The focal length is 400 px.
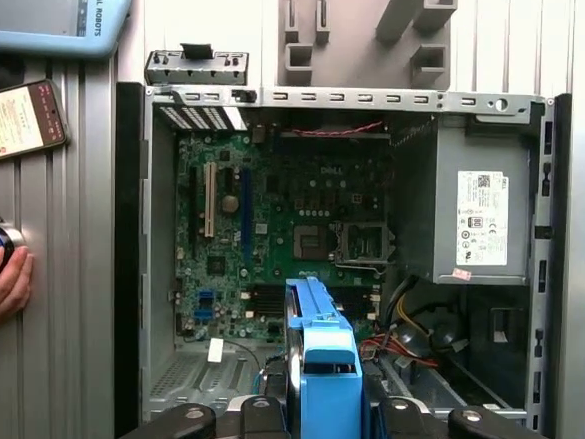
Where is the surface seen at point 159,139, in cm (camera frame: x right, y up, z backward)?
(-13.5, 8.1, -40.2)

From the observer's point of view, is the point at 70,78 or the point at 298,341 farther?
the point at 70,78

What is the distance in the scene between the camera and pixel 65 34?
0.450 m

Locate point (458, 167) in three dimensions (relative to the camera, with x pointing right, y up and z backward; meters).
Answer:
(0.136, 0.043, -0.326)

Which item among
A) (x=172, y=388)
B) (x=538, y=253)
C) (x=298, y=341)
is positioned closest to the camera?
(x=298, y=341)

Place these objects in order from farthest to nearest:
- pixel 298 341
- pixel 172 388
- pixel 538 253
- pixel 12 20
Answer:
pixel 12 20 → pixel 172 388 → pixel 538 253 → pixel 298 341

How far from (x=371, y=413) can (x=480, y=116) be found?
27.0 cm

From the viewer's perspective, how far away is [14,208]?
1.572ft

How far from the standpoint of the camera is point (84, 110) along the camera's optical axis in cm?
48.0

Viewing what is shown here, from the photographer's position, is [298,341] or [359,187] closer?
[298,341]

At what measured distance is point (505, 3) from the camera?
485 mm

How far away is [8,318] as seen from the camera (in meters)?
0.471

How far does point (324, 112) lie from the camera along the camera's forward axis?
0.315 m

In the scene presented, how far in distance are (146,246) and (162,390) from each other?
14.5cm

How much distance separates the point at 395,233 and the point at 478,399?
0.182 metres

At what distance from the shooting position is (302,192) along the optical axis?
46.5 cm

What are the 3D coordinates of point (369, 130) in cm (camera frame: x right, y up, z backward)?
(6.2, 7.2, -32.3)

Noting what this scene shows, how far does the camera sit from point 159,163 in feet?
1.342

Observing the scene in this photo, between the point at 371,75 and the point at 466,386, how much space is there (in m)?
0.359

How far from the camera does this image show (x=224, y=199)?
45.7cm

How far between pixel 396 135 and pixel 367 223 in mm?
102

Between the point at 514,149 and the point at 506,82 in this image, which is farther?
the point at 506,82

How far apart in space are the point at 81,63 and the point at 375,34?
356mm
